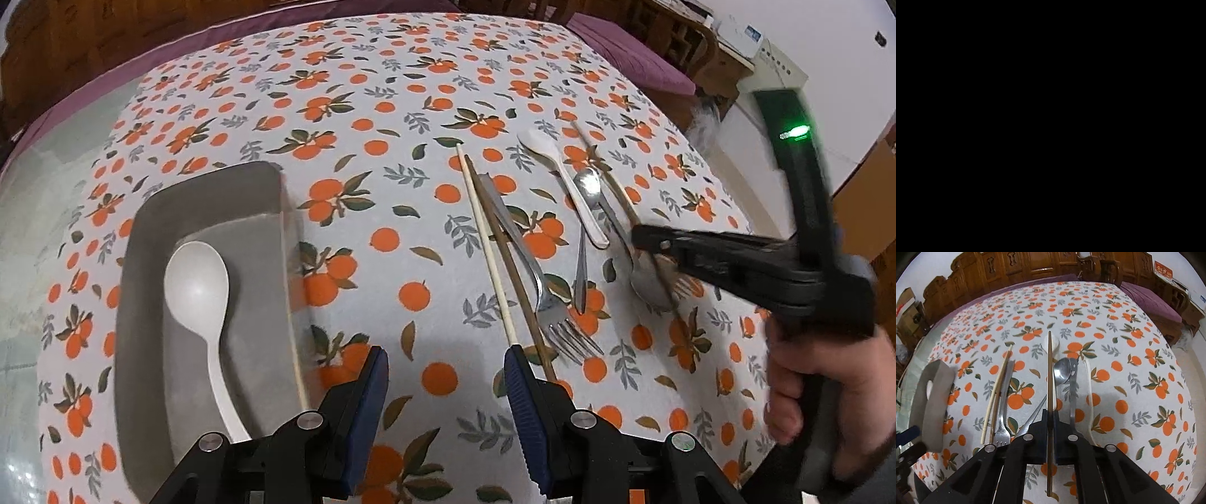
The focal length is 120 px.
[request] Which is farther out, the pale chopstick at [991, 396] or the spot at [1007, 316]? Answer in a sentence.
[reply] Checking the pale chopstick at [991, 396] against the spot at [1007, 316], the farther from the camera turns out to be the spot at [1007, 316].
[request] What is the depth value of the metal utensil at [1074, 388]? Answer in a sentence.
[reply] The camera sees the metal utensil at [1074, 388] at a depth of 7.0 inches.
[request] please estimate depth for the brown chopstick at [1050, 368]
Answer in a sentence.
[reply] Looking through the camera, the brown chopstick at [1050, 368] is about 6.5 inches away.
